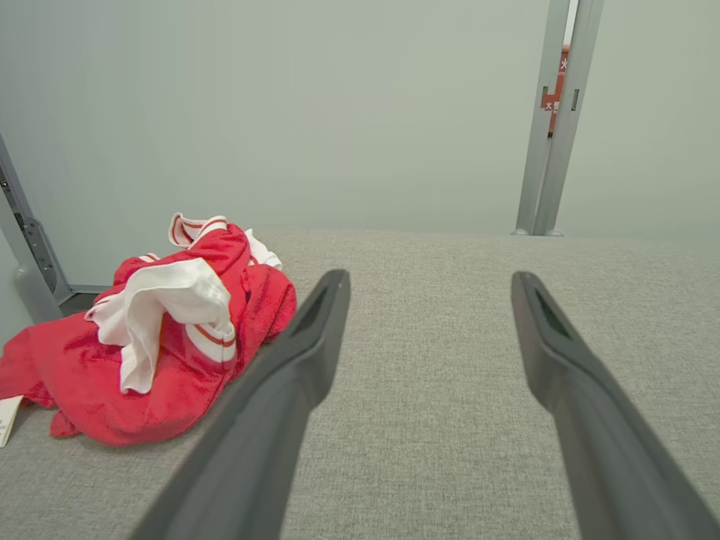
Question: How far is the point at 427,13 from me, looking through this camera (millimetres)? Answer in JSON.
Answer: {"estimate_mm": 601}

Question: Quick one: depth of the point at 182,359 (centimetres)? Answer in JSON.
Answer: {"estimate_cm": 26.2}

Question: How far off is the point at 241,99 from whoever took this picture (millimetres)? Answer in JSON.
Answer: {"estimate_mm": 709}

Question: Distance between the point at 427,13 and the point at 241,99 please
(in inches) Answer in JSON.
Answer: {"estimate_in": 13.2}

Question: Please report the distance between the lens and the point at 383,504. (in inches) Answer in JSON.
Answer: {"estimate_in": 8.0}

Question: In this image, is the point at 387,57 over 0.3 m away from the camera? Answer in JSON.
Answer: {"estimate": true}

